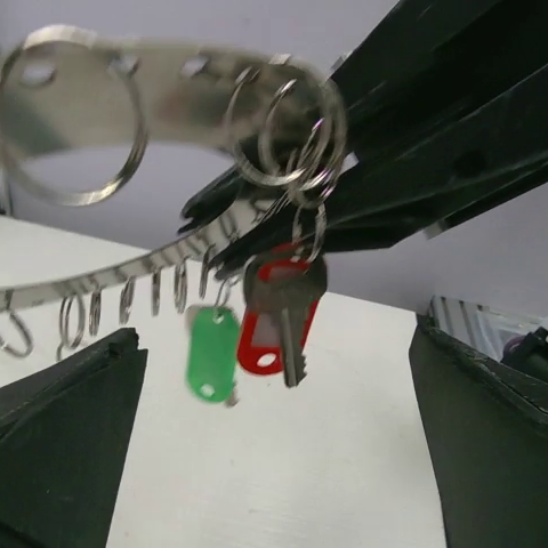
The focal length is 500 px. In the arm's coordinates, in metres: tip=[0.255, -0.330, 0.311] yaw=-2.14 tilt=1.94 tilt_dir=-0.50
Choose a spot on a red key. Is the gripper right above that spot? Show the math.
Red key: pixel (257, 351)
Spot straight below the gripper: (281, 340)
Error right in the picture ≈ -0.006 m
Error up in the picture ≈ 0.008 m (as if seen from straight overhead; perspective puts the point's pixel below the landing spot)
Picture right, in the arm's axes = (cos(yaw), sin(yaw)) = (cos(-2.14), sin(-2.14)) = (-0.539, -0.842)
Picture up, in the arm's axes = (-sin(yaw), cos(yaw)) = (0.842, -0.539)
Move = error right * picture right + error up * picture up = -0.006 * (-0.539, -0.842) + 0.008 * (0.842, -0.539) = (0.010, 0.001) m
New position = tip + move = (0.255, -0.330) + (0.010, 0.001) = (0.265, -0.329) m
Length of the move = sqrt(0.010^2 + 0.001^2) = 0.010 m
Lined up (within 0.02 m)? 0.010 < 0.02, so yes
